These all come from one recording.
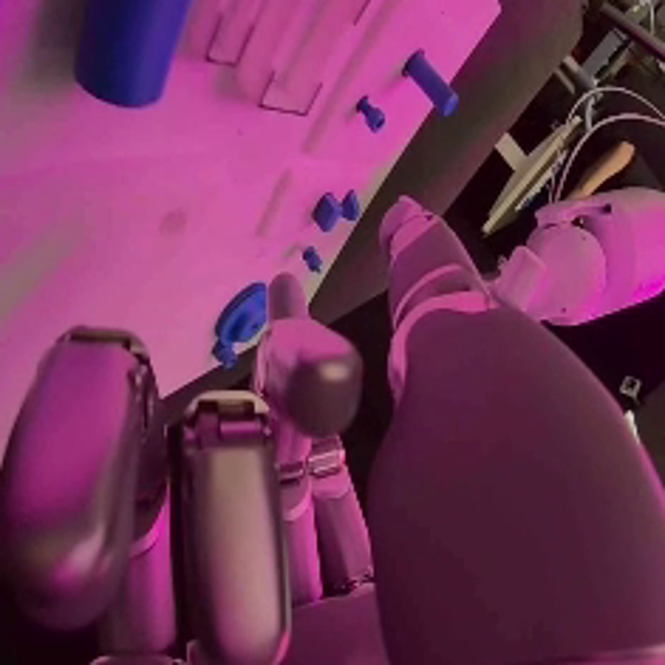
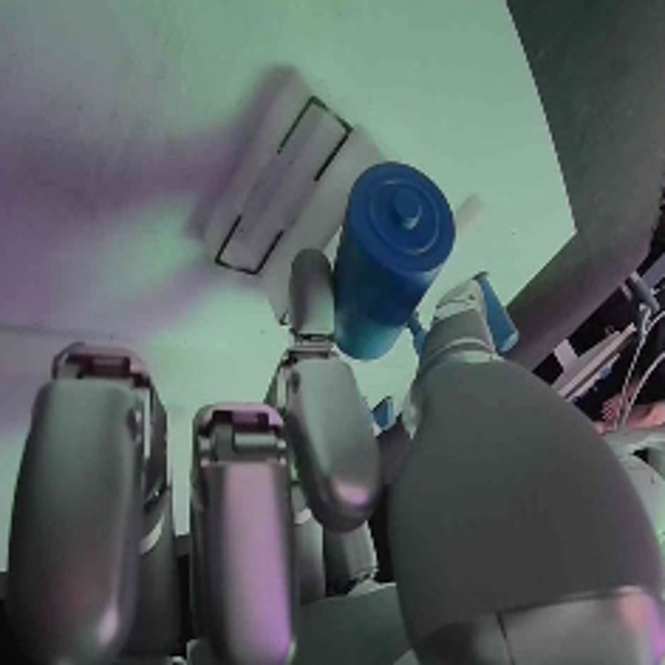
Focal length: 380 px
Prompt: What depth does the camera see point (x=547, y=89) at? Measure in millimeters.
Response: 156 mm

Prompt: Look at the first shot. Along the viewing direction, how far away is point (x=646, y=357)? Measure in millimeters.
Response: 2449 mm

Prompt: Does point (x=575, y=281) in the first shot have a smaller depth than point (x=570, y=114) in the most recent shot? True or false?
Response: False

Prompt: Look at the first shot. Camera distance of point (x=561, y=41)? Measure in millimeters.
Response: 467 mm

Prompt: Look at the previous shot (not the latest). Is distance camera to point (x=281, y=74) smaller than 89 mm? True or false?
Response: False

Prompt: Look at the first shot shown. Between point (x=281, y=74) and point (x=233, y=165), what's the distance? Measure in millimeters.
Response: 63 mm

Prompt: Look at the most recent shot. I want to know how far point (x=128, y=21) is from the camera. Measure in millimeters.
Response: 75 mm

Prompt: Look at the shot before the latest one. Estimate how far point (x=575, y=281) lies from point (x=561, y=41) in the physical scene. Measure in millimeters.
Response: 378 mm

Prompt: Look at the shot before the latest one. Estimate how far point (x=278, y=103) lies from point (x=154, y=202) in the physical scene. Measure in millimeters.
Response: 77 mm

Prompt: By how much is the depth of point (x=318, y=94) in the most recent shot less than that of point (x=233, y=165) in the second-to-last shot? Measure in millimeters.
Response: 104 mm

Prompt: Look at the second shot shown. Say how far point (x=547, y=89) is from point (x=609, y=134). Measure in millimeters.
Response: 101 mm

